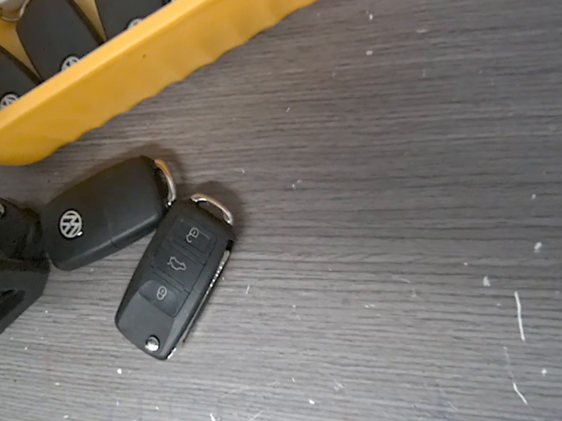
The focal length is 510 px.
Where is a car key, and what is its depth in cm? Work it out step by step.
Position in the image: (106, 222)
Opposite edges: (86, 177), (123, 248)
Size in pixels = sqrt((123 - 86)^2 + (248 - 177)^2) = 80 px
True size ≈ 3.6 cm
Depth = focal length * true size / size in pixels = 510 * 3.6 / 80 = 22.9 cm
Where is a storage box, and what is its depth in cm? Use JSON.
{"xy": [242, 2], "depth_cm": 18.2}
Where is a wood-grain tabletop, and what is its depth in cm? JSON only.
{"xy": [554, 165], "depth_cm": 18.7}
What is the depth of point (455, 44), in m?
0.200
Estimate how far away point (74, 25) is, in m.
0.231
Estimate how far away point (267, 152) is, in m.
0.225
